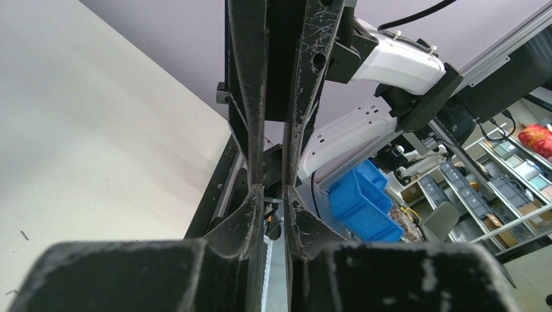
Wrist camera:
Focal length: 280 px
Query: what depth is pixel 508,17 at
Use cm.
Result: It's roughly 68.1 cm from the lens.
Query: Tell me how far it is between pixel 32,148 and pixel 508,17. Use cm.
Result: It's about 99.2 cm.
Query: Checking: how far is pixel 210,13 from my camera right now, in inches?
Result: Close to 26.3 in.
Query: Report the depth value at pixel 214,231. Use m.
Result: Close to 0.086 m.
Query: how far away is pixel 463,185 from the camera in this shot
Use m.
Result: 4.158 m.
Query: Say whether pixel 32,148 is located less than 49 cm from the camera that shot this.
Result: Yes
